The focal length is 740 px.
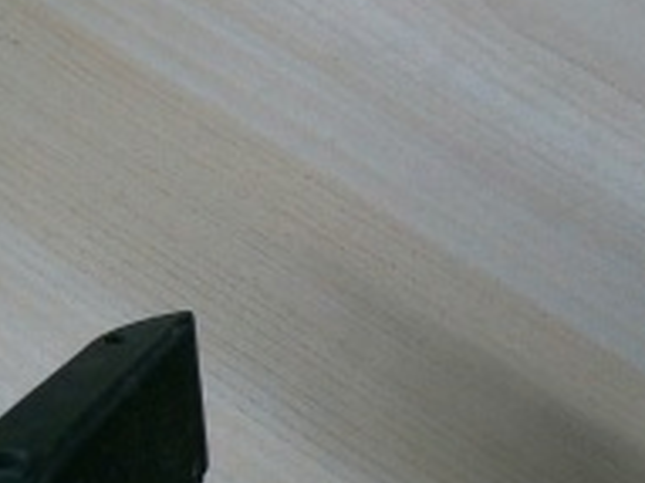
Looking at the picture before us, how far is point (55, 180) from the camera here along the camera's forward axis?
17.2cm

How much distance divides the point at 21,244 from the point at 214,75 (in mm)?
55

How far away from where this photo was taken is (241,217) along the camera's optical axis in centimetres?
16.0

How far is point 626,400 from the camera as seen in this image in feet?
0.43

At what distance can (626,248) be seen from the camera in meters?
0.14

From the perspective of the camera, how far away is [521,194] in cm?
14.7

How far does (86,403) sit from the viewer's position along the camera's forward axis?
73 millimetres

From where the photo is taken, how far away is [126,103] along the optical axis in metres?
0.17

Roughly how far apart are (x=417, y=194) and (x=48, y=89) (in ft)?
0.28

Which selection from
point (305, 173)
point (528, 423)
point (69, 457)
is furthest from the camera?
point (305, 173)

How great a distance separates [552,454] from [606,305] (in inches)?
1.22

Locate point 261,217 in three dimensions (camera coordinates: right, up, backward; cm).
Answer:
(-1.2, 0.5, -15.9)

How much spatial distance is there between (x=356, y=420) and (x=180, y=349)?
0.06 meters

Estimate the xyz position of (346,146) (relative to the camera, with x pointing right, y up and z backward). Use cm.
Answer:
(0.6, 2.0, -15.8)

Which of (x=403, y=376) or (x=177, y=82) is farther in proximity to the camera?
(x=177, y=82)

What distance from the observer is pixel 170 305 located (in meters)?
0.16

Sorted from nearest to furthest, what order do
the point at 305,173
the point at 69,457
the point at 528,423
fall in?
the point at 69,457 → the point at 528,423 → the point at 305,173

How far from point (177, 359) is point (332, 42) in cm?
9.7

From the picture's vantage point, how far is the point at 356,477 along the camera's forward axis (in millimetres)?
141

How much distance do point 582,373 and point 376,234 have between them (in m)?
0.05

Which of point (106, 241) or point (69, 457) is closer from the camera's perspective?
point (69, 457)

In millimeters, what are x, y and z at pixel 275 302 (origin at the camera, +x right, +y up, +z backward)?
(-9, -13, -154)
